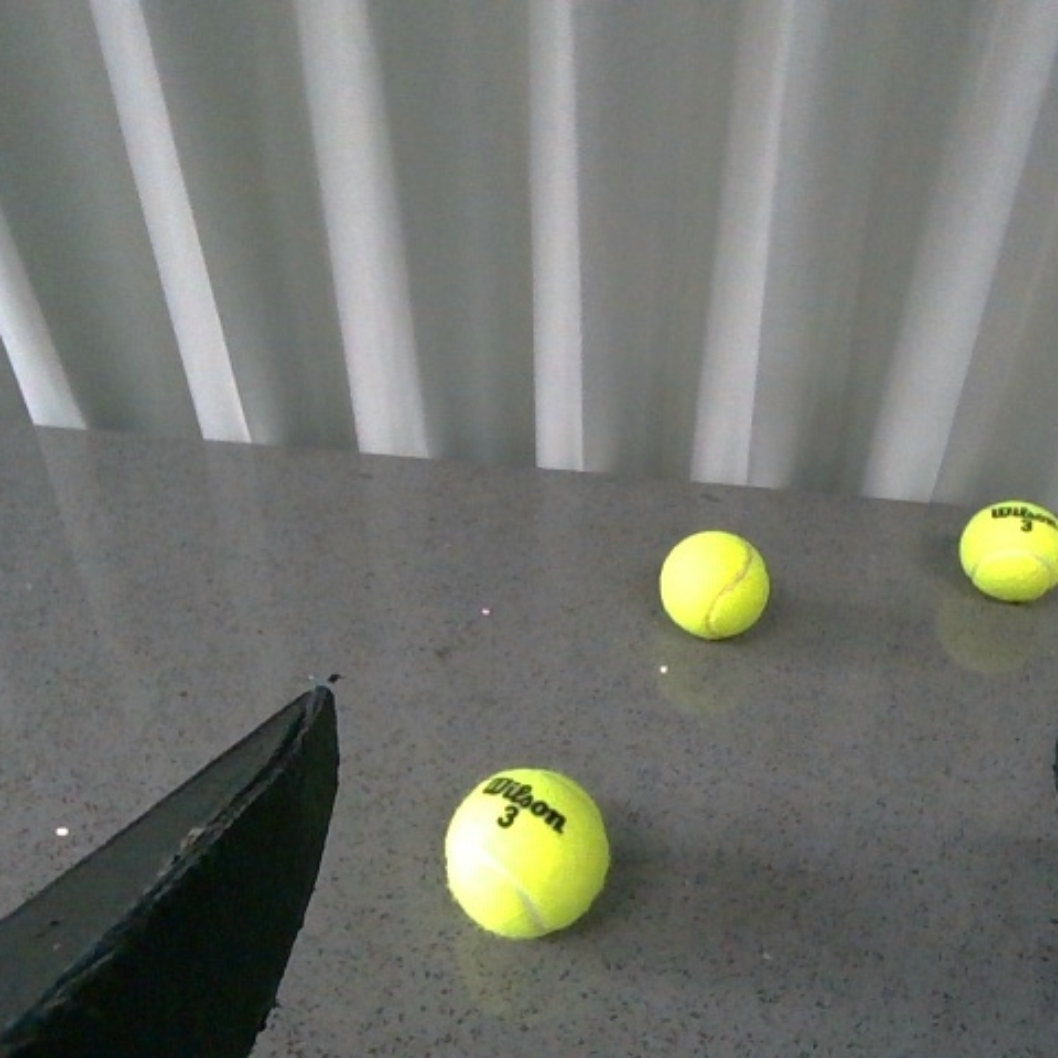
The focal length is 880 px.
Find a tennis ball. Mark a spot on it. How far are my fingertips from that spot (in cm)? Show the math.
Where the fingertips would meet: pixel (686, 727), depth ≈ 10.2 cm
Tennis ball: pixel (525, 843), depth ≈ 35.0 cm
Ahead = object depth − fingertip depth = 35.0 − 10.2 = 24.8 cm
Right of the fingertips ≈ -4.2 cm
Down from the fingertips ≈ 9.8 cm
Straight-line distance = √(ahead² + right² + down²) = √(24.8² + (-4.2)² + 9.8²) = 27.0 cm
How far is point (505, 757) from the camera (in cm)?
46.4
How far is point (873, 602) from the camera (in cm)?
59.8
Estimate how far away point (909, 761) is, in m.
0.470
